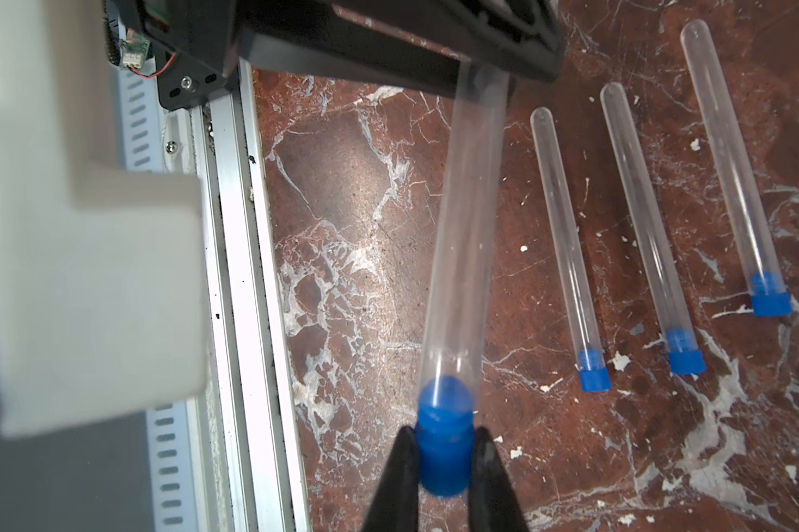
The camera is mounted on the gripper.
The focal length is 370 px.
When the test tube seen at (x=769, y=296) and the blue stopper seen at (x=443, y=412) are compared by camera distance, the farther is the test tube.
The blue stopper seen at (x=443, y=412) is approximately 1.4 cm in width.
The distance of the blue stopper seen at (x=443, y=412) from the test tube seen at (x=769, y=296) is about 20.1 cm.
